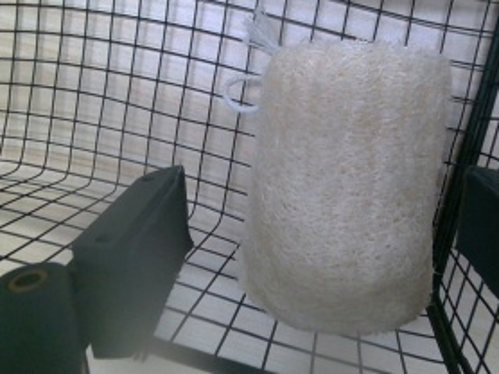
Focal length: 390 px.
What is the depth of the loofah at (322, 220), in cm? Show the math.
True span: about 7.9 cm
Opposite edges: (308, 330), (347, 40)
Span in the image = sqrt((347 - 308)^2 + (330 - 40)^2) = 293 px
Depth = focal length * true span / span in the image = 390 * 7.9 / 293 = 10.5 cm
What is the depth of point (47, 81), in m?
0.186
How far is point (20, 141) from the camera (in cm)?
19.4
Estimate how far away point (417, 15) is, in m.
0.152
